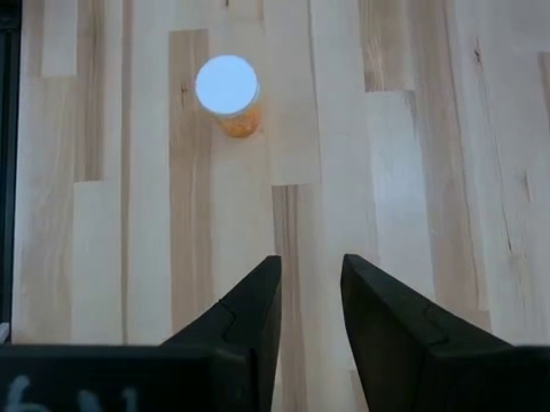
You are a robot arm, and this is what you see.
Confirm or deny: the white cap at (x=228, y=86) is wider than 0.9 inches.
Yes
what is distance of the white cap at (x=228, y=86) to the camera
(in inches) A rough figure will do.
The camera is 11 inches from the white cap at (x=228, y=86).
